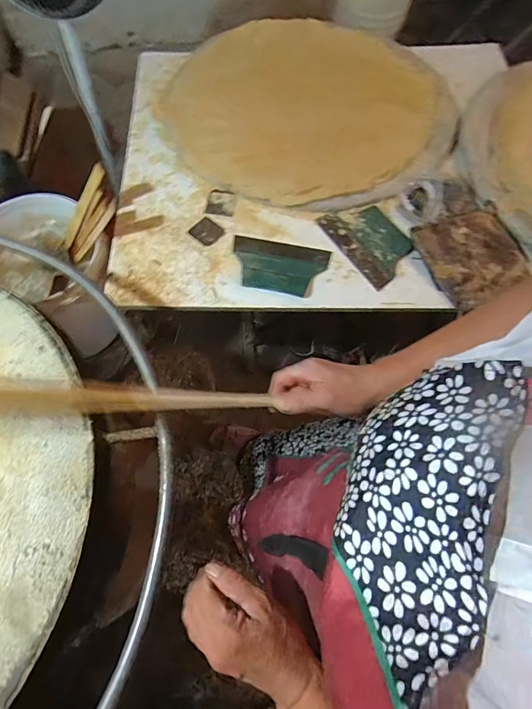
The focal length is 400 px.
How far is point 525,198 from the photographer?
2.758ft

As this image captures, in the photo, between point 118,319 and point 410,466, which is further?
point 118,319

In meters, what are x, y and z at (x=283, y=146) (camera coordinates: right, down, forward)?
(0.029, -0.461, 0.877)

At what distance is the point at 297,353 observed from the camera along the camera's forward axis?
1231 mm

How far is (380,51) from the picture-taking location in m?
1.00

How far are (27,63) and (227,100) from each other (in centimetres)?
190.7

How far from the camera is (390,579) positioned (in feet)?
0.78

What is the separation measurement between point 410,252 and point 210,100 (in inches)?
23.34

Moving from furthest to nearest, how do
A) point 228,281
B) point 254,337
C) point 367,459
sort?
point 254,337, point 228,281, point 367,459

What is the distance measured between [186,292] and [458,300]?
0.50 m

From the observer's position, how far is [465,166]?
2.949 feet

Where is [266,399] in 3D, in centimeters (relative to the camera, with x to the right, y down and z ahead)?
(-0.5, 4.8, 46.7)

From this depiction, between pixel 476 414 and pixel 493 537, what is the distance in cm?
6.0

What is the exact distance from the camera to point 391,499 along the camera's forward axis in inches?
9.73

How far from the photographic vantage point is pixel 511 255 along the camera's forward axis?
82.2cm

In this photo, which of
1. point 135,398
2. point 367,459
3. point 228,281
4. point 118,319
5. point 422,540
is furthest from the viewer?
point 228,281

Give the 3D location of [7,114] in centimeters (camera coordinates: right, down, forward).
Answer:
(-77.9, -72.3, 107.1)

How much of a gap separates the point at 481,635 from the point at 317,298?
2.029 ft

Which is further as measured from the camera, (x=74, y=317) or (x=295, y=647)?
(x=74, y=317)

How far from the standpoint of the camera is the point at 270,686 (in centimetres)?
35.3

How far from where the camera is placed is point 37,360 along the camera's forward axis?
0.50m

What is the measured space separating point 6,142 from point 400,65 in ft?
3.53

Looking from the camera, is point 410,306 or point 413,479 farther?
point 410,306
